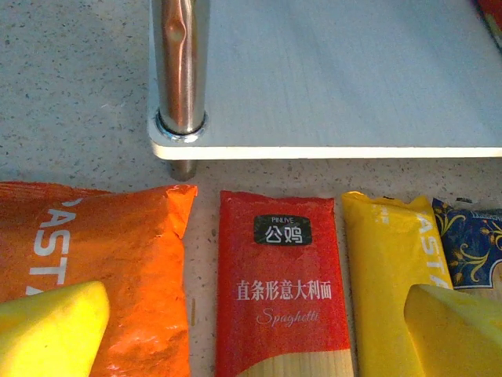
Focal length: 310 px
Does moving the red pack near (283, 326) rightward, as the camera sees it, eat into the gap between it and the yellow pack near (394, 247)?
yes
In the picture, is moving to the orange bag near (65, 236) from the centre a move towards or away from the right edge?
away from
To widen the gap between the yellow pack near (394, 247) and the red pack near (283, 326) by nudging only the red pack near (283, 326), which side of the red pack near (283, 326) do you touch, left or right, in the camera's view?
right
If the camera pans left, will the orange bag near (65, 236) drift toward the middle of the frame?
yes
